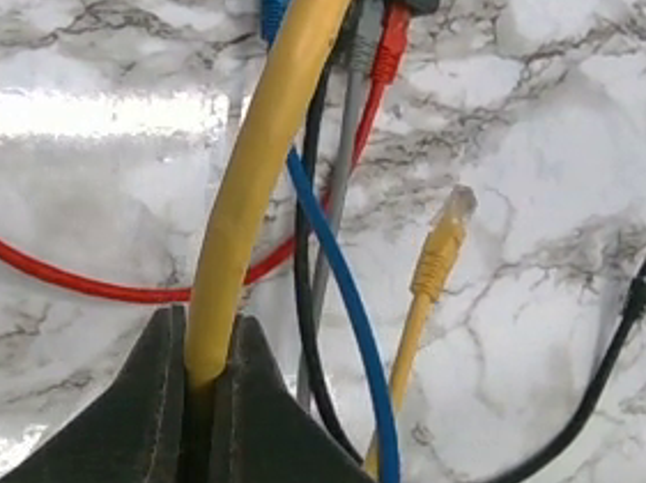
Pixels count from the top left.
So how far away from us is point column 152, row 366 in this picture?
Maybe 11.0 cm.
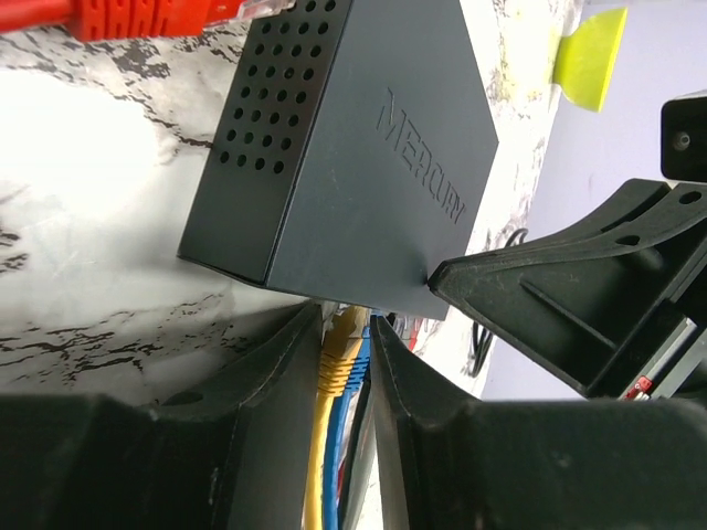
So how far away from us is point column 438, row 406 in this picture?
Maybe 7.1 cm.
